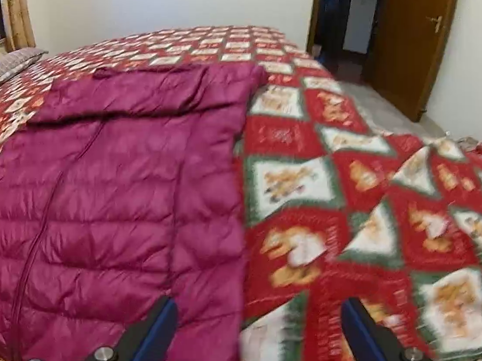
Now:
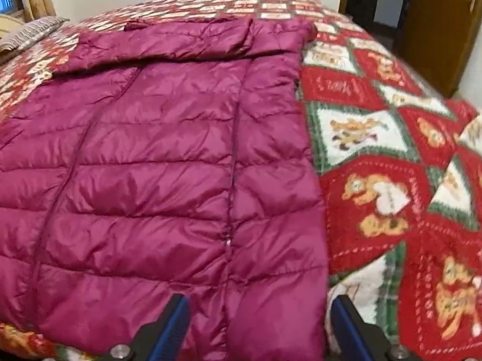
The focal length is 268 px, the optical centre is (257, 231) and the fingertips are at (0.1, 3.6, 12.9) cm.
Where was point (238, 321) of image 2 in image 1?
[174, 356]
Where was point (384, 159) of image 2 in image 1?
[305, 211]
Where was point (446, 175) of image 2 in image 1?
[369, 220]
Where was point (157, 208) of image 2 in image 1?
[112, 262]
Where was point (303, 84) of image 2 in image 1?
[245, 137]
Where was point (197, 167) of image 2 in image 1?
[143, 226]
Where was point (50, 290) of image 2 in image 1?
[30, 328]
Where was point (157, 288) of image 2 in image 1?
[113, 328]
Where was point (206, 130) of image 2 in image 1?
[152, 191]
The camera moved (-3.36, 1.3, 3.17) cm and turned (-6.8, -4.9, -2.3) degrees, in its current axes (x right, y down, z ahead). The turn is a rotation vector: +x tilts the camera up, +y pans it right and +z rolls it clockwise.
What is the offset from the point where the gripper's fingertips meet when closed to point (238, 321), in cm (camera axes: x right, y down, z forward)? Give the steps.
Same point in image 1: (174, 356)
Lens distortion: too large to triangulate
Depth by eye ≈ 13.5 cm
Right of the camera ≈ -1.0 cm
Down from the camera ≈ 4.8 cm
From the fingertips = (right, down, depth) - fingertips = (-1.0, 4.8, 13.5) - (0.1, 3.6, 12.9) = (-1.1, 1.2, 0.6) cm
If I closed now, would that point be between the fingertips? maybe
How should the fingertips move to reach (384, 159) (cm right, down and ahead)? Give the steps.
Same point in image 1: (305, 211)
Lens distortion: too large to triangulate
Depth by eye ≈ 17.1 cm
Right of the camera ≈ 9.1 cm
Down from the camera ≈ -5.1 cm
From the fingertips = (right, down, depth) - fingertips = (9.1, -5.1, 17.1) - (0.1, 3.6, 12.9) = (9.0, -8.7, 4.2) cm
If I closed now, would that point be between the fingertips? no
